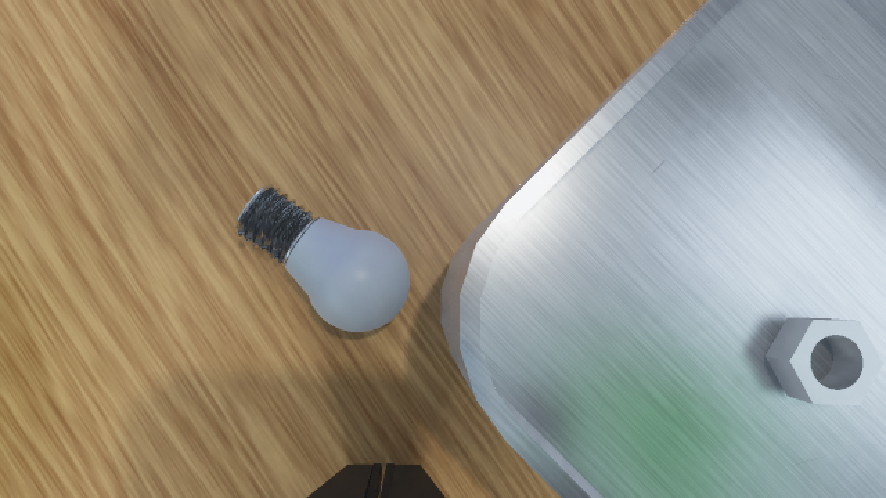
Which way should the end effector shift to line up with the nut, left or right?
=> right
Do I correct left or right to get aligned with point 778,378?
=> right
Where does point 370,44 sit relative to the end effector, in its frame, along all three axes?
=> left: 4 mm, then up: 102 mm, then forward: 20 mm
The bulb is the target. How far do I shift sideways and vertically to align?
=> left: 10 mm, then up: 52 mm
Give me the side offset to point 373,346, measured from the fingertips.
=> left: 3 mm
